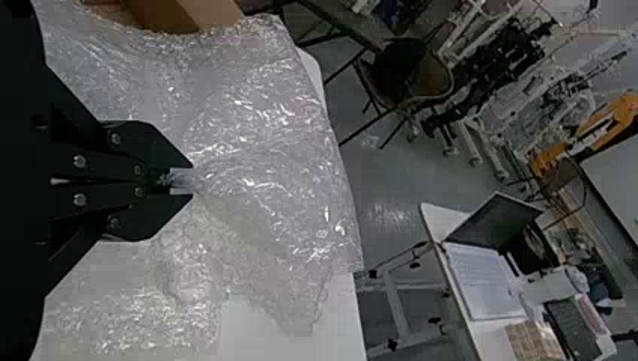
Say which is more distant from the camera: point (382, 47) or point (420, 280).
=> point (420, 280)
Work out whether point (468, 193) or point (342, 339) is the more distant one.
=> point (468, 193)
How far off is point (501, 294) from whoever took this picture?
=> 1.09 m
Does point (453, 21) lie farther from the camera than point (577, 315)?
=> yes
